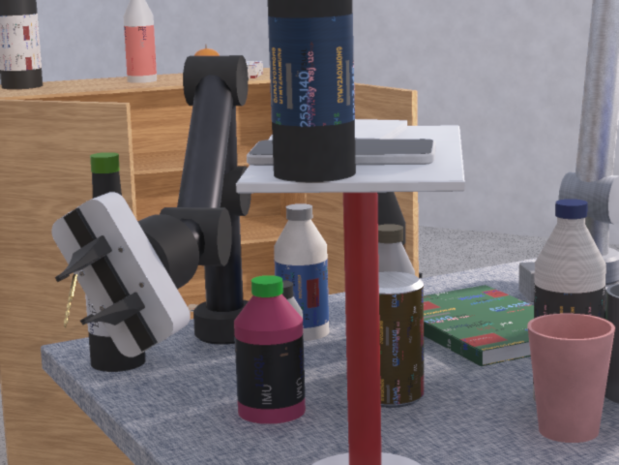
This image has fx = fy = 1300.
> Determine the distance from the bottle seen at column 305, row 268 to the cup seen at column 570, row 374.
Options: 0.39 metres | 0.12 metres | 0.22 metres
0.39 metres
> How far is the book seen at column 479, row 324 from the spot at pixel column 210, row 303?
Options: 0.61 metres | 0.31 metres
0.31 metres
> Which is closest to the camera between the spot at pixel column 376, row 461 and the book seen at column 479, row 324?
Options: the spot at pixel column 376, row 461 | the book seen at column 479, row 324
the spot at pixel column 376, row 461
